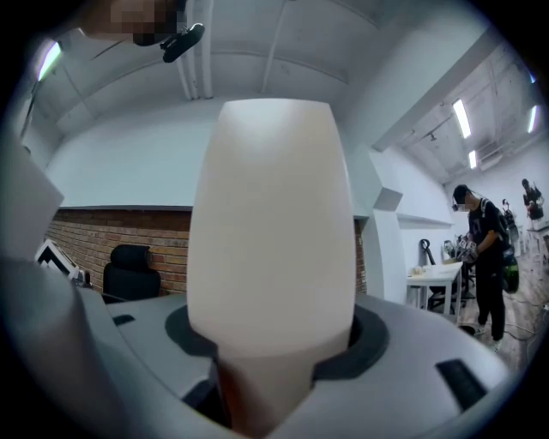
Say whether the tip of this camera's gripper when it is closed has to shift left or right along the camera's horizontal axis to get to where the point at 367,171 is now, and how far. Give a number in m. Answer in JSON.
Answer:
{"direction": "right", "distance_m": 0.869}

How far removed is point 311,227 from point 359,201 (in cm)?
126.9

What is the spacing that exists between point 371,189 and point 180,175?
1539mm

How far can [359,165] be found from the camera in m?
1.109

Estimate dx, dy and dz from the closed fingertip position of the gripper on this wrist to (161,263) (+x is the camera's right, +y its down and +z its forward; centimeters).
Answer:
(-77.4, 24.9, 58.4)

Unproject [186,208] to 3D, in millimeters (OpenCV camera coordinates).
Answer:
(-584, -72, 748)

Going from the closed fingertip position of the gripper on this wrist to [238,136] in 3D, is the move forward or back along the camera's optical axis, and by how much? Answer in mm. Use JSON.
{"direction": "back", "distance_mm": 36}

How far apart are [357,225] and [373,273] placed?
18.67 inches

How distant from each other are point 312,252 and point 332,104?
7.945ft

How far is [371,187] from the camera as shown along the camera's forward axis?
999mm

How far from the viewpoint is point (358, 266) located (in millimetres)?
1031

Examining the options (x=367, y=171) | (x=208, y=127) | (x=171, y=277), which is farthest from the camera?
(x=367, y=171)

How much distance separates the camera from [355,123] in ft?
3.844

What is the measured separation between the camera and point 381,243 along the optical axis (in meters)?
0.922

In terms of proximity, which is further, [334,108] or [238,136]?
[334,108]

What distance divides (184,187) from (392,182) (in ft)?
5.680

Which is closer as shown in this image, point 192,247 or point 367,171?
point 192,247

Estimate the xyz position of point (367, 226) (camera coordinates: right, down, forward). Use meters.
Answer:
(0.848, 0.065, 1.048)

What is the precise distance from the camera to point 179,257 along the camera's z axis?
2.413 feet

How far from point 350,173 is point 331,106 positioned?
4.402 ft

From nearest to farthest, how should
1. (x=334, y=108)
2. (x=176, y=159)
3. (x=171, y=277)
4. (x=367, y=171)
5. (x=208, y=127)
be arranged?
(x=171, y=277)
(x=176, y=159)
(x=208, y=127)
(x=367, y=171)
(x=334, y=108)

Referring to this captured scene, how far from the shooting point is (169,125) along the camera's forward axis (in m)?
0.841

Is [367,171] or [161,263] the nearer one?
[161,263]

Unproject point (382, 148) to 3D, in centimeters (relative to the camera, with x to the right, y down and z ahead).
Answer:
(114.2, -76.3, 105.0)

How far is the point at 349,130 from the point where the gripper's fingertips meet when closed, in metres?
1.885

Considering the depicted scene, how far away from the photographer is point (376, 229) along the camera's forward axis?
96.3 centimetres

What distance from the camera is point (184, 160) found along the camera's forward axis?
0.784 metres
